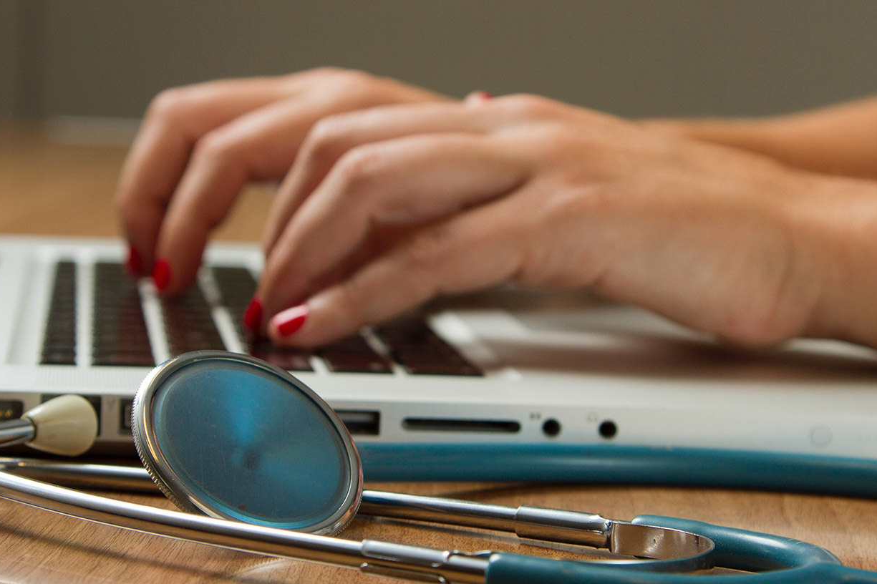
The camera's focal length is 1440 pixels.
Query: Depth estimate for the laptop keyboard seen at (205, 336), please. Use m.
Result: 0.393 m
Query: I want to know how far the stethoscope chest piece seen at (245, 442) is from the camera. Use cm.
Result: 27.0 cm
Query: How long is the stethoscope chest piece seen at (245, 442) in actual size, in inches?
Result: 1.8 in
